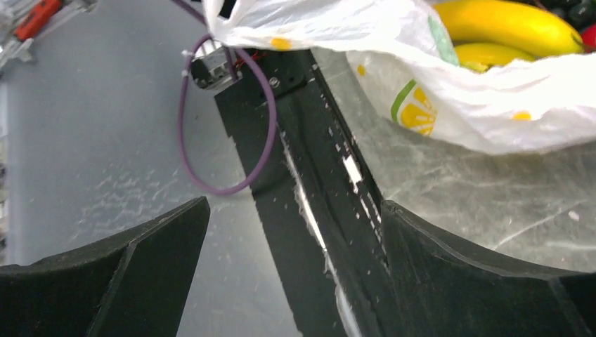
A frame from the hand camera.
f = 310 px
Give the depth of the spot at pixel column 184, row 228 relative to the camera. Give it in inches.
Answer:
4.8
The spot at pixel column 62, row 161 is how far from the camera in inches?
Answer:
17.6
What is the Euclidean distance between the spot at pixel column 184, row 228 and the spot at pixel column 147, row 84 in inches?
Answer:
15.2
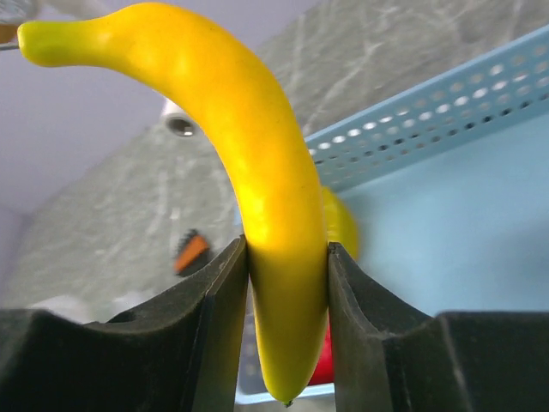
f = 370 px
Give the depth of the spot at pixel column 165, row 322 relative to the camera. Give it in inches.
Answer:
2.8
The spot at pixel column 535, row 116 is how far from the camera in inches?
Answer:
11.7
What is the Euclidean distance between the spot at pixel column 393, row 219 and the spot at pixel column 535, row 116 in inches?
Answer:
5.8
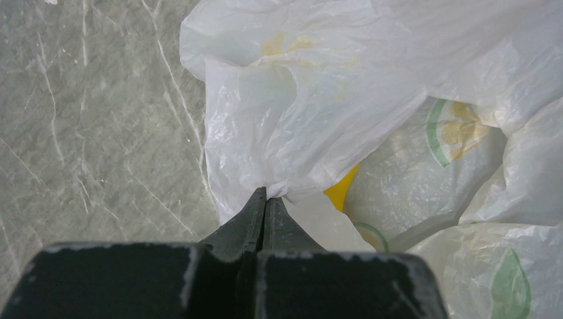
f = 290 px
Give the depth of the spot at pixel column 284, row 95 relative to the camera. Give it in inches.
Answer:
6.4
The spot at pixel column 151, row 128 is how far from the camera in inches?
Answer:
11.0
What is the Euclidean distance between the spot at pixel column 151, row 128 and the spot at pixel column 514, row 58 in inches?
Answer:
12.0
